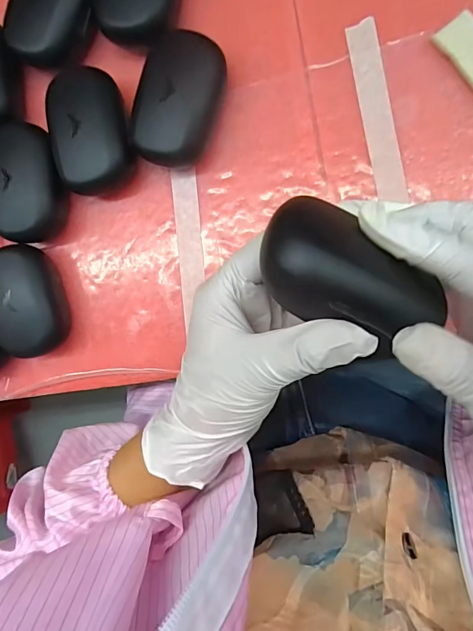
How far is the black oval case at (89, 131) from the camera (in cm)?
29.4
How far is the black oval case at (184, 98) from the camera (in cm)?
27.7
